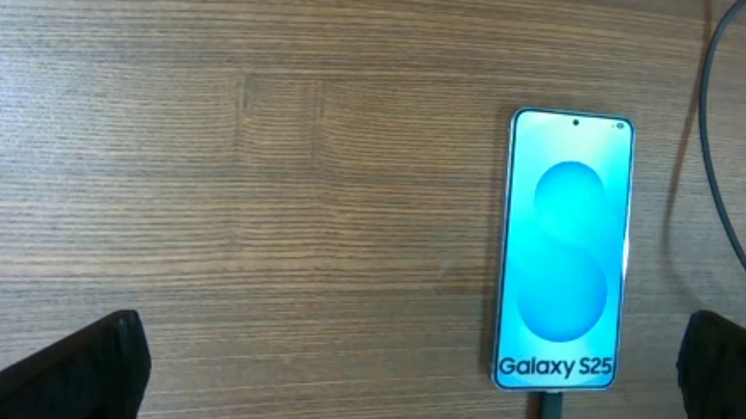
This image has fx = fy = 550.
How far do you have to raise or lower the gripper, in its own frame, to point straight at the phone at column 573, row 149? Down: 2.3 inches.
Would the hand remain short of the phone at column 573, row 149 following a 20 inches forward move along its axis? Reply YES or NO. NO.
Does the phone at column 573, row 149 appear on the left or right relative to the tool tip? Right.
